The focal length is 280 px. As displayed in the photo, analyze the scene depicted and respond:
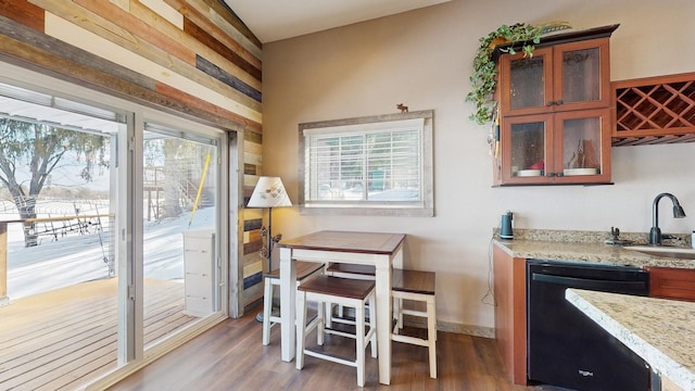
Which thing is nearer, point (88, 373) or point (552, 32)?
point (88, 373)

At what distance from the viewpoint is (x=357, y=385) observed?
1904 millimetres

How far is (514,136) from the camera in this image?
2168 mm

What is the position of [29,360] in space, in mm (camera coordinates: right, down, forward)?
(-1891, 979, 1670)

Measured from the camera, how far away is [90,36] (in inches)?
66.5

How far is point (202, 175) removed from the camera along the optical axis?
9.05ft

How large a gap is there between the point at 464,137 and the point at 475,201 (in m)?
0.60

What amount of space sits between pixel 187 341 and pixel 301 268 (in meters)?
1.16

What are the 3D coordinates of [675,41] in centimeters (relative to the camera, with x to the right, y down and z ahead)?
(253, -119, 216)

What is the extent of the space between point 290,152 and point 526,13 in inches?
103

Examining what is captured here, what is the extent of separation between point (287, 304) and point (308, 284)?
0.78 ft

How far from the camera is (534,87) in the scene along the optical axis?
6.98 feet

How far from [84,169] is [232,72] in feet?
5.31

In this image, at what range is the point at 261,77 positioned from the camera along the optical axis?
132 inches

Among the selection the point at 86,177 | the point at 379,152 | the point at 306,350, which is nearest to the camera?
the point at 86,177

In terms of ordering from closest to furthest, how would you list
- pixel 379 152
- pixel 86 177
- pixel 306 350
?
pixel 86 177 → pixel 306 350 → pixel 379 152

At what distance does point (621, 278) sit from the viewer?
1.66 m

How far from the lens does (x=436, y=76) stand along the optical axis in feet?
8.85

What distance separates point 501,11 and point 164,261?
146 inches

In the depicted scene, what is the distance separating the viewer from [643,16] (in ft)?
7.29

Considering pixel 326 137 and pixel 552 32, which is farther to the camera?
pixel 326 137

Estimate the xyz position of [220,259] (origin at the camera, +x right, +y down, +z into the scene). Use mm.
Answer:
(-1305, 655, 2895)
